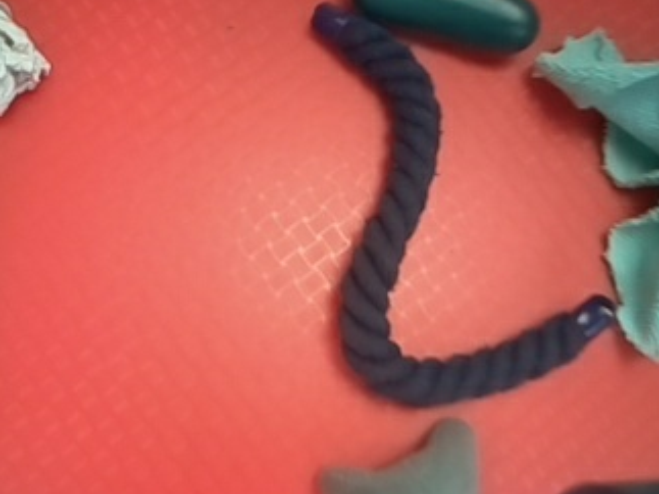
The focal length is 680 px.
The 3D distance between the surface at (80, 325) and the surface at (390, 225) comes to 12cm.
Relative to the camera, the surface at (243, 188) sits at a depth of 25cm.
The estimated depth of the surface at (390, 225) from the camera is 24cm.
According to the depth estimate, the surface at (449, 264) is 26cm from the camera.
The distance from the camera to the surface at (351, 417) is 24cm.
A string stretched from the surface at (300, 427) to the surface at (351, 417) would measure 2cm.
